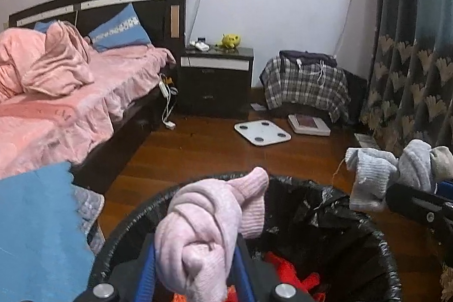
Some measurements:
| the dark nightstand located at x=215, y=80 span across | 505mm. |
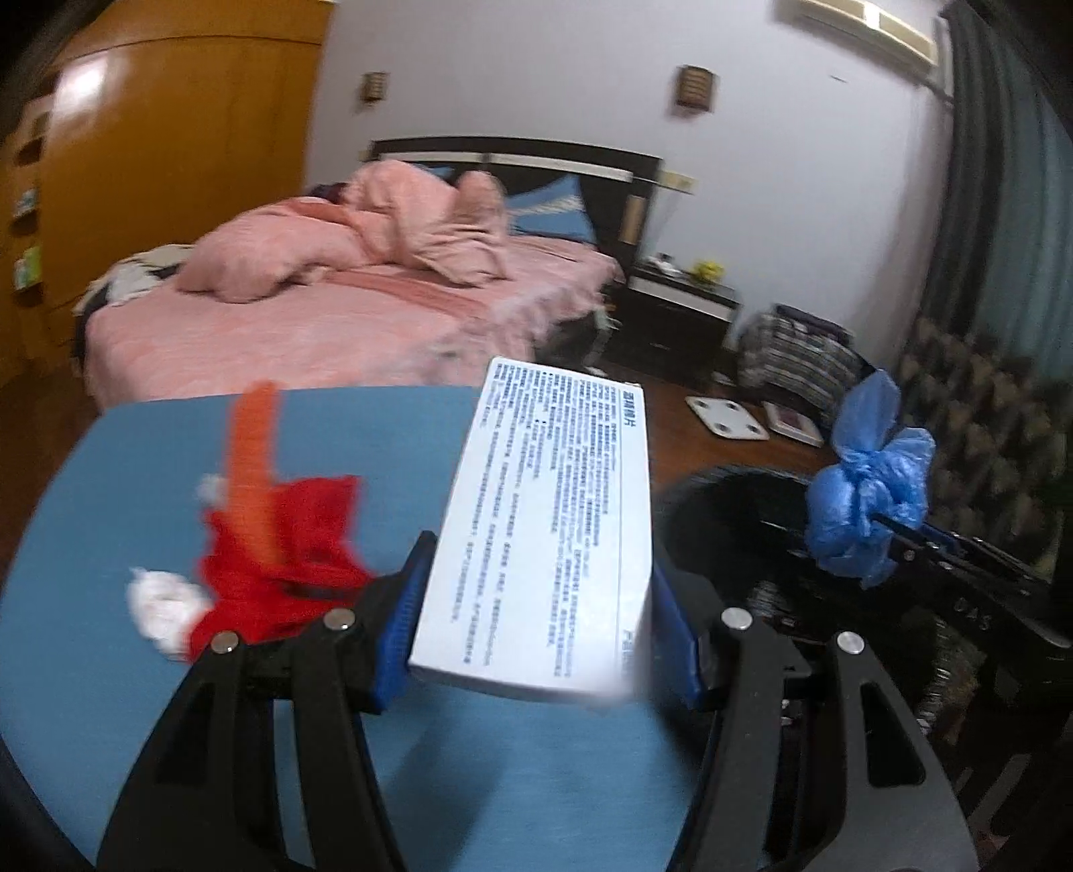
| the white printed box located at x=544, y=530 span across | 56mm. |
